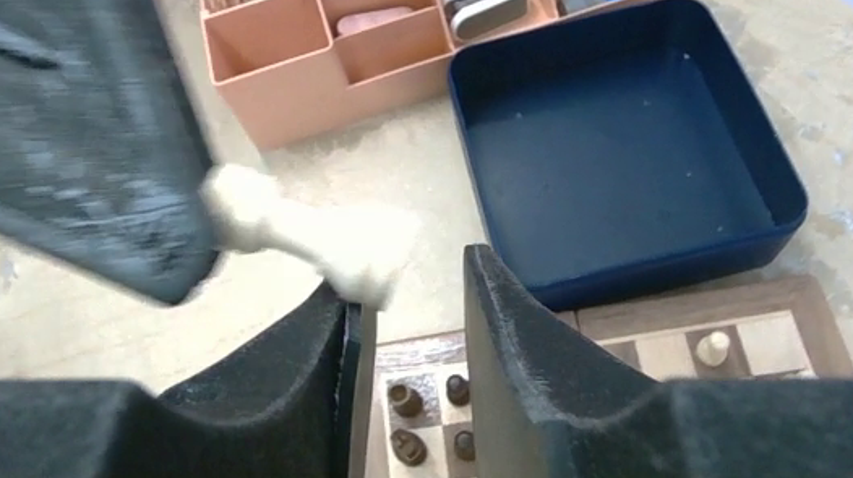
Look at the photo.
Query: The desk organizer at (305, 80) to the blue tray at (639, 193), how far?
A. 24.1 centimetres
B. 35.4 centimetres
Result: A.
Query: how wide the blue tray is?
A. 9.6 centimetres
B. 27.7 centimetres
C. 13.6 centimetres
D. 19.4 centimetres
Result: D.
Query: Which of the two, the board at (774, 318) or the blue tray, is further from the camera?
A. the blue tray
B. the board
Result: A.
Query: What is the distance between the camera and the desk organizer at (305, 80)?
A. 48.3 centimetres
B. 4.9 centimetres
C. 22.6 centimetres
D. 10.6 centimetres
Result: A.
